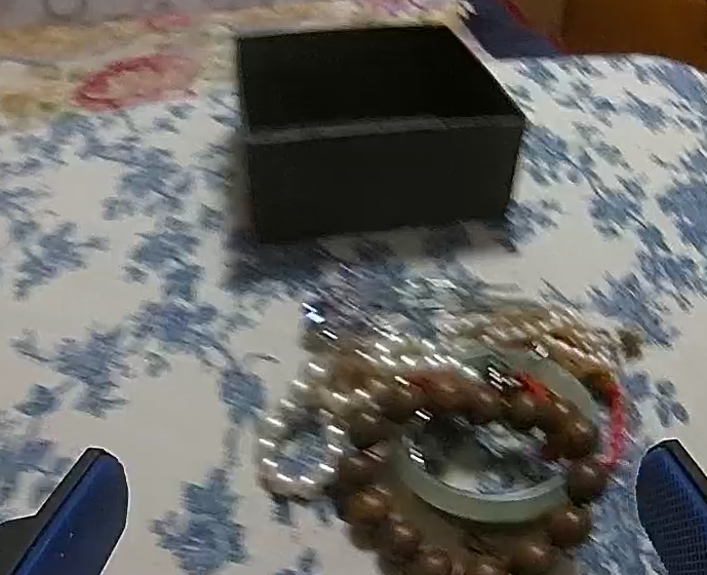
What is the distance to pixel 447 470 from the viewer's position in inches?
8.20

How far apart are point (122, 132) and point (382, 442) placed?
27.4 cm

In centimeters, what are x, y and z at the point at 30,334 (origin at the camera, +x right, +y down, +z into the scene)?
(-14.1, 2.1, 25.0)

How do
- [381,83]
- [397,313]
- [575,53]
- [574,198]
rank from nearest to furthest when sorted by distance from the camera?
[397,313] < [574,198] < [381,83] < [575,53]

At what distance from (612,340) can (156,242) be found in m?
0.212

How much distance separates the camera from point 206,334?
9.92 inches

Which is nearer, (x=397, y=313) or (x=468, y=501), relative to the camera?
(x=468, y=501)

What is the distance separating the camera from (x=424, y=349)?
0.225 m

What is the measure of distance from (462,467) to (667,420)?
85mm

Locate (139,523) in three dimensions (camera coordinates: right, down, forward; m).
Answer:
(-0.071, 0.078, 0.191)

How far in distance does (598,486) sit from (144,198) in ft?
0.853

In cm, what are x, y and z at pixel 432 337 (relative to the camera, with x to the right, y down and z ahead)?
(3.2, 2.0, 25.2)

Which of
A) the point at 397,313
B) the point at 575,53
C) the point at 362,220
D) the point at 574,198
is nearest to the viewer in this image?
the point at 397,313

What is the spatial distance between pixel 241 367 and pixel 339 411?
0.160ft

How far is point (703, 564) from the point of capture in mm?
80

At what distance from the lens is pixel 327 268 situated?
0.928 ft

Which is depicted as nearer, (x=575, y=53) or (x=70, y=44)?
(x=70, y=44)

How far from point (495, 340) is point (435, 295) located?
0.146 ft

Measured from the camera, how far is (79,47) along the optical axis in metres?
1.259

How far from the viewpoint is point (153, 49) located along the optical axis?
124.7 cm

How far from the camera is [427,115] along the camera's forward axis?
386 mm

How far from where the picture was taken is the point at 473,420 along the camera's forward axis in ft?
0.668

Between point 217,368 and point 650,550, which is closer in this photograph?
point 650,550
